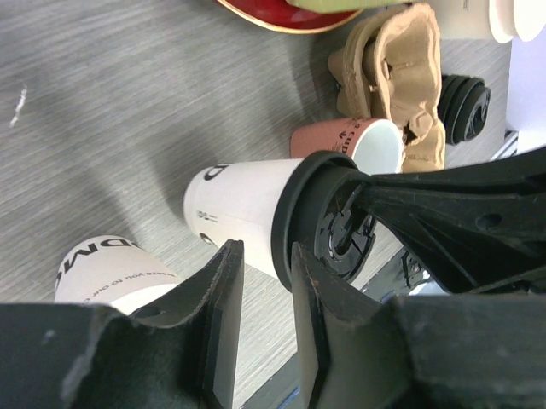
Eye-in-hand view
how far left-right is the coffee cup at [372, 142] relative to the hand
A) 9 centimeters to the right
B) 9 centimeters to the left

A)

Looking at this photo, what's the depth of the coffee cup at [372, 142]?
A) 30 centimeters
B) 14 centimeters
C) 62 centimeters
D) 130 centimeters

A)

